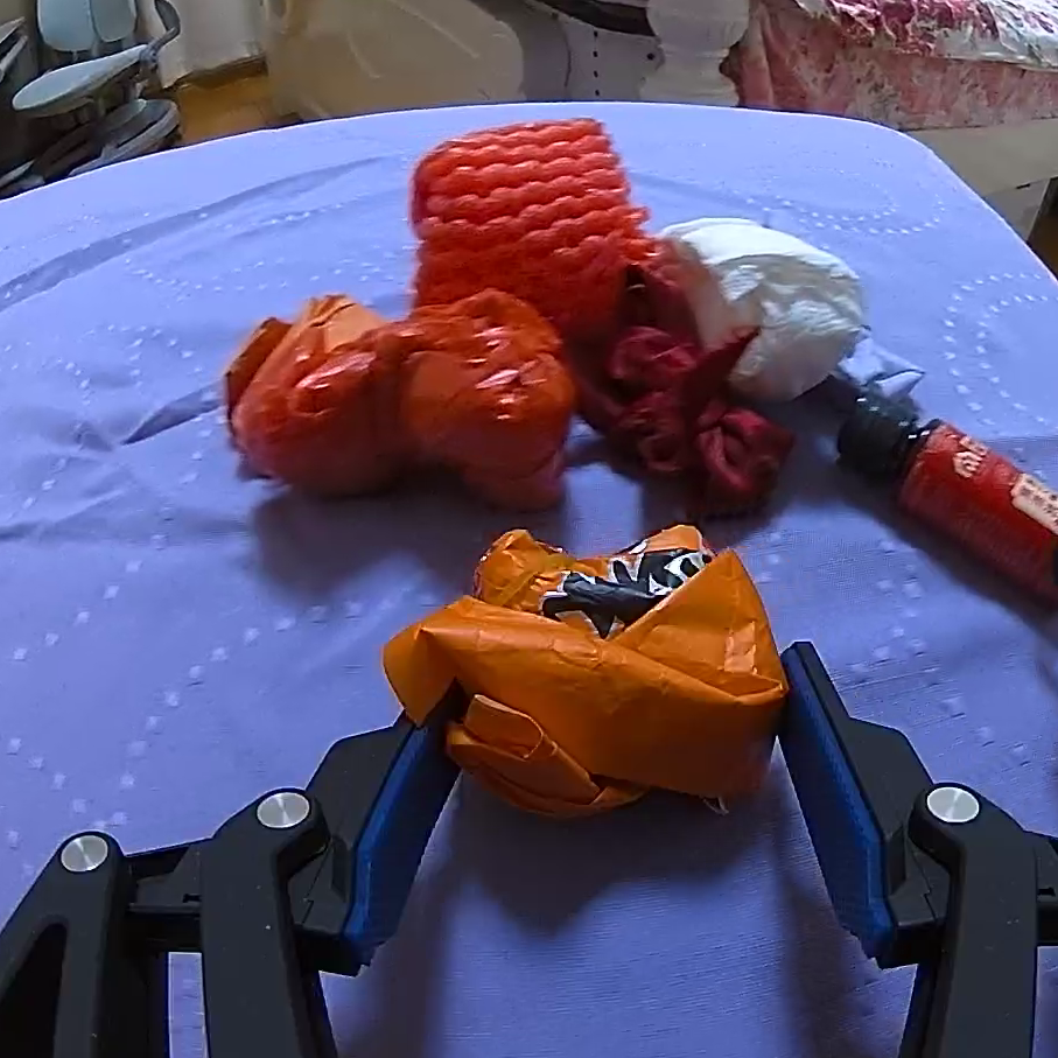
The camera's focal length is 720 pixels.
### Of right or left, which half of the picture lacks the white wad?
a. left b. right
a

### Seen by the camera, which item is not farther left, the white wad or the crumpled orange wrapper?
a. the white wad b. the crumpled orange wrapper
a

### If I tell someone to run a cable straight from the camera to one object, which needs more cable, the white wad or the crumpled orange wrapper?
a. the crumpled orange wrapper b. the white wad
b

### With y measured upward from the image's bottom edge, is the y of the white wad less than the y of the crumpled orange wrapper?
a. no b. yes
a

